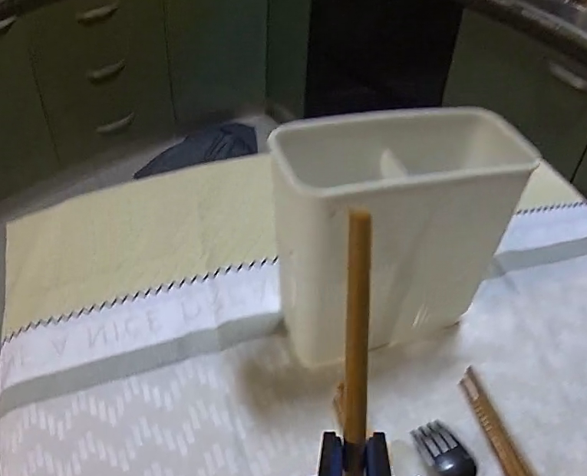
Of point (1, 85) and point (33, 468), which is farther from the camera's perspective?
point (1, 85)

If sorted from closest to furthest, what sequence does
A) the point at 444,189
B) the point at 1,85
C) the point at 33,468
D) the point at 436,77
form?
the point at 444,189
the point at 33,468
the point at 436,77
the point at 1,85

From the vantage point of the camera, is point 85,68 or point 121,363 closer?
point 121,363

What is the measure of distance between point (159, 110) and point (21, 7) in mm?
693

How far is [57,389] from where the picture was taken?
0.996 feet

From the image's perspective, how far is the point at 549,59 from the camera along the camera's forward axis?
813 mm

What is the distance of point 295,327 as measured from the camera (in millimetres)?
301

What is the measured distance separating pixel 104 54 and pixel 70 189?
1.700 feet

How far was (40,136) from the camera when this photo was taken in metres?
1.47

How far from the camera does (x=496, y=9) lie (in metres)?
0.87

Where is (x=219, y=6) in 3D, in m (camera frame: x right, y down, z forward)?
(-0.279, -0.839, 1.540)

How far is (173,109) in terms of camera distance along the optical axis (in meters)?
1.73

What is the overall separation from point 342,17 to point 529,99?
2.181 ft

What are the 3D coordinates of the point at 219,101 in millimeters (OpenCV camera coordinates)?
(-299, -552, 1828)

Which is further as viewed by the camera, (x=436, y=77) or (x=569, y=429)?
(x=436, y=77)

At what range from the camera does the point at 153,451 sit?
271 mm

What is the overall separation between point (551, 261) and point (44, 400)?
447 millimetres

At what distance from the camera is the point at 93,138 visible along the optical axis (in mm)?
1610

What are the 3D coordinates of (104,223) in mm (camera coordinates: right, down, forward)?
(-182, -20, 433)

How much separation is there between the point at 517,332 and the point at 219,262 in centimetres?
24.9

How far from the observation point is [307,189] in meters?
0.21

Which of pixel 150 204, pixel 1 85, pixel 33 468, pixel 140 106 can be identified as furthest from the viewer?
pixel 140 106

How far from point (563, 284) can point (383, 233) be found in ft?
0.80
